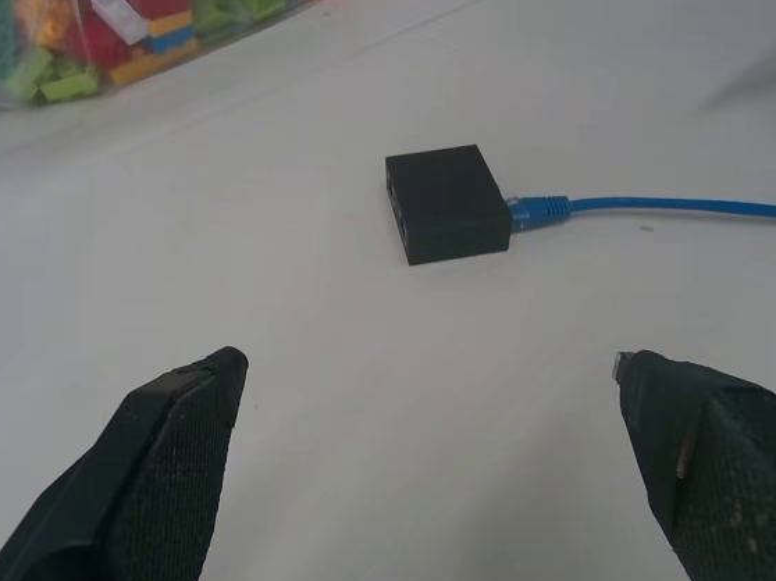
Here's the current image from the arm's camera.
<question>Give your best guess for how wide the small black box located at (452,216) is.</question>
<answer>4.5 centimeters</answer>
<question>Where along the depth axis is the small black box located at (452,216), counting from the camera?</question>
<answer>22.2 centimeters</answer>
